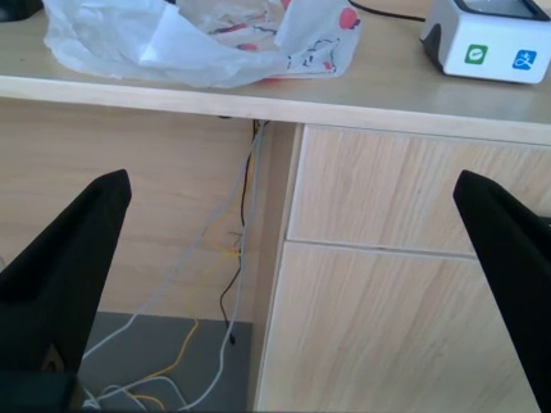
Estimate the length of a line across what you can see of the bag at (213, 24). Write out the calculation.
Physical size ≈ 28.4 cm
Edge pixels: (49, 24), (359, 24)
Size in pixels = 359 - 49 = 310 px
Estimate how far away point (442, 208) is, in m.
0.40
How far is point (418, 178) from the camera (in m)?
0.38
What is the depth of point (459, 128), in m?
0.34
